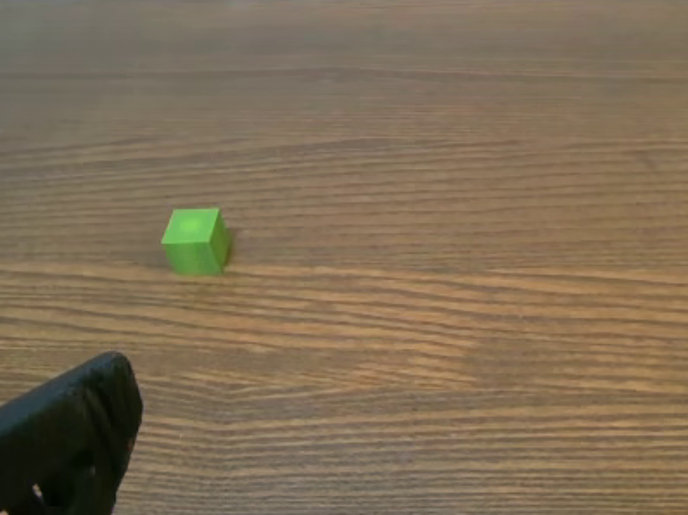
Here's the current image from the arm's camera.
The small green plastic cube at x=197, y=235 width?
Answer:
Around 3.5 cm.
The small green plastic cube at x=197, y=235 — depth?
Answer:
Around 31.0 cm.
